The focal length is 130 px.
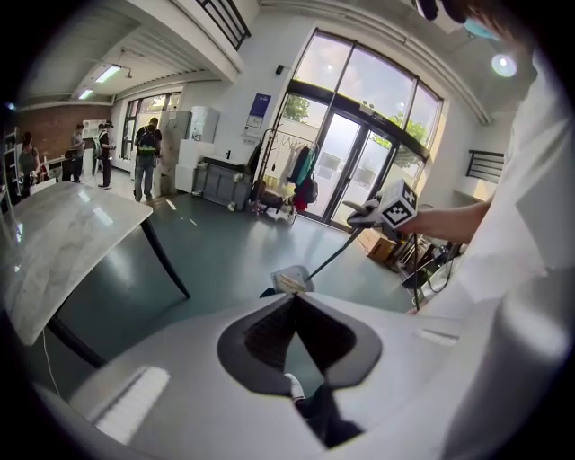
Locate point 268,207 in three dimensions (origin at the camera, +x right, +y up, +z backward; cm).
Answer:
(-41.0, 39.9, -249.1)

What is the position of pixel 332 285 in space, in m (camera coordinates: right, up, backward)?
(0.487, -0.650, -1.442)

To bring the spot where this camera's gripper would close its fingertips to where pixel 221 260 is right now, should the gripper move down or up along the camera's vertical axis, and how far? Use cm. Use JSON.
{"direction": "down", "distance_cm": 26.3}

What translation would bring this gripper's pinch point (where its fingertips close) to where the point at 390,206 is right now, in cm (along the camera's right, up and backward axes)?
(20.7, 10.1, -14.0)

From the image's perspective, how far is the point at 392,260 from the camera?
2.580 meters

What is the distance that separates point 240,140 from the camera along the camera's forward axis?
7.213 ft

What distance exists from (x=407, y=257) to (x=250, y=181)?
3.727 meters

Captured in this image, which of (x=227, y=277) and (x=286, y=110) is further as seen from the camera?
(x=286, y=110)

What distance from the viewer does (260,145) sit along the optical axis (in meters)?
2.182

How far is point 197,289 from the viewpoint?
861mm

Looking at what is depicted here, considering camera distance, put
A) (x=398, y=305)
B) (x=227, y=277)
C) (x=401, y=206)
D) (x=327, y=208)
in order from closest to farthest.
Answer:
(x=401, y=206) < (x=227, y=277) < (x=398, y=305) < (x=327, y=208)

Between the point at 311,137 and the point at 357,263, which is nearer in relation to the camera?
the point at 357,263

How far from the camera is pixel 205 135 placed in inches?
77.41

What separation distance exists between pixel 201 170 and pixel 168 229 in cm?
133.8

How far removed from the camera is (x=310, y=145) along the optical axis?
7.284 feet

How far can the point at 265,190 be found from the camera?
8.831 ft

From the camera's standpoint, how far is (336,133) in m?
2.303

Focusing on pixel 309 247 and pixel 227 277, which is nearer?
pixel 227 277

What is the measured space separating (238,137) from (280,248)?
7.214 ft

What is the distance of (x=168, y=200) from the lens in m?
1.758

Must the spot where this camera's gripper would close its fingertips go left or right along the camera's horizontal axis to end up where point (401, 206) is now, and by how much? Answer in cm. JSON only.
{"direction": "right", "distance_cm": 22.5}

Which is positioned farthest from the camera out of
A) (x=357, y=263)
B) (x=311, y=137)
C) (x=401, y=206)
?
(x=311, y=137)

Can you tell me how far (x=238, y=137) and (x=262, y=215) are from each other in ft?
5.109

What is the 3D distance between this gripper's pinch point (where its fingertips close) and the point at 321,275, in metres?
1.547

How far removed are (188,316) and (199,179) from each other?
7.529 ft

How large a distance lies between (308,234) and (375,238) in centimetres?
131.4

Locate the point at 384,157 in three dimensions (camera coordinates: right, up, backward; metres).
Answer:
(2.003, 1.513, -2.359)
